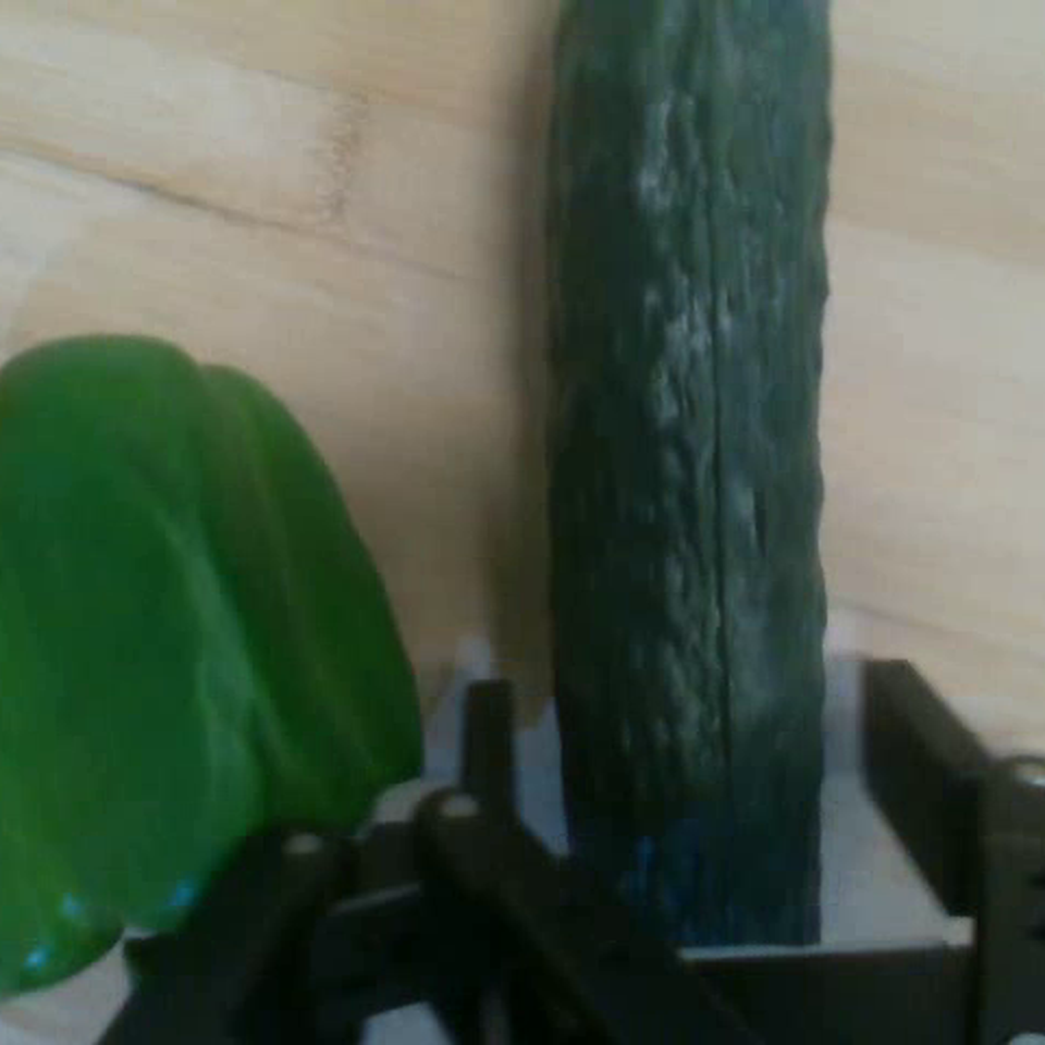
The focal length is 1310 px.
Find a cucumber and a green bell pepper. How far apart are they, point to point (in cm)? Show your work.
Cucumber: pixel (689, 109), depth ≈ 15.9 cm
Green bell pepper: pixel (118, 658), depth ≈ 15.9 cm
Difference across the image ≈ 9.5 cm
Depth difference = 15.9 − 15.9 = 0.0 cm
Total distance = √(difference across the image² + depth difference²) = √(9.5² + 0.0²) = 9.5 cm
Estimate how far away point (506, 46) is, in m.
0.205
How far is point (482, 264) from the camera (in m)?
0.207
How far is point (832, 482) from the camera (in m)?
0.202
